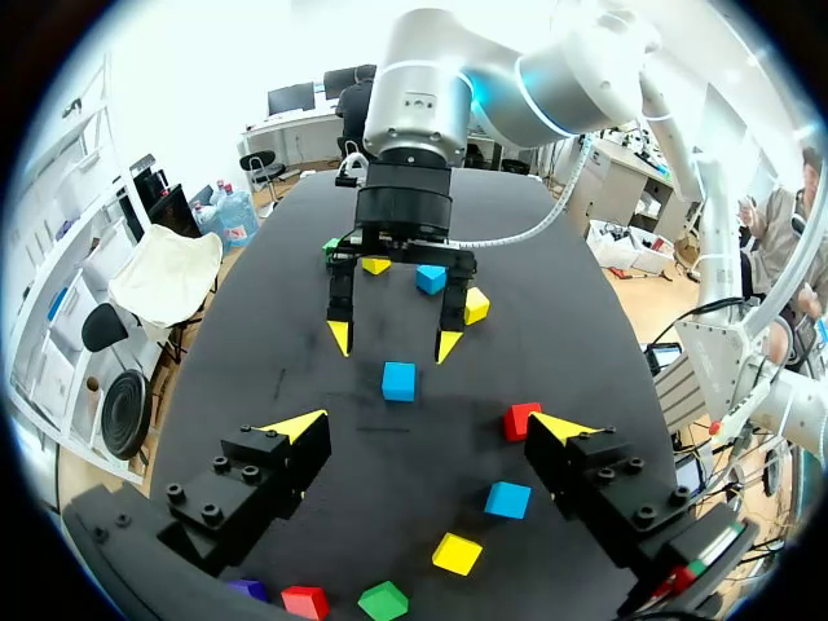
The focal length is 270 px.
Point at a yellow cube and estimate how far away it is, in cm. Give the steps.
Position in the image: (479, 304)
Opposite edges: (477, 287), (477, 321)
Apparent size = 321 − 287 = 34 px
True size ≈ 4.2 cm
Depth = focal length × true size ÷ apparent size = 270 × 4.2 ÷ 34 = 33.4 cm
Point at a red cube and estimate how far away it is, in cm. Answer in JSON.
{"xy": [515, 421], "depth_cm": 23.3}
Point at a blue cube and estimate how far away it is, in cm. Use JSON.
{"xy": [507, 501], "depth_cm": 18.6}
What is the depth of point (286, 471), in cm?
6.5
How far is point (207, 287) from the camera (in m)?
0.929
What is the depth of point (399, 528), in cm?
19.2
